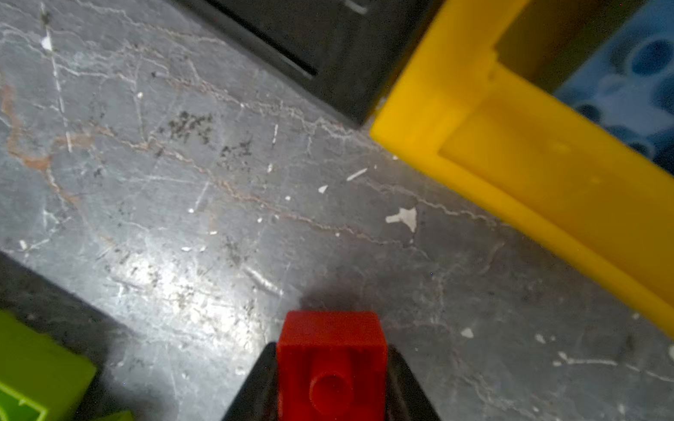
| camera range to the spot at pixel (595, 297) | 4.3 in |
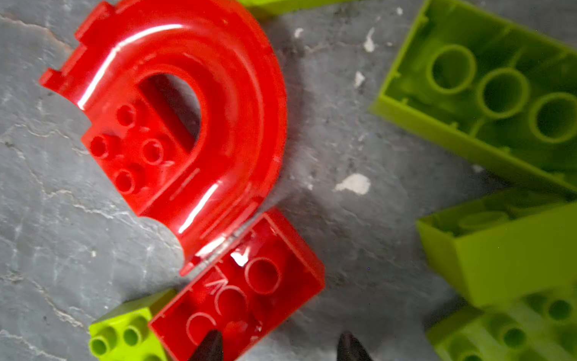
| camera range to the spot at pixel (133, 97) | 3.9 in |
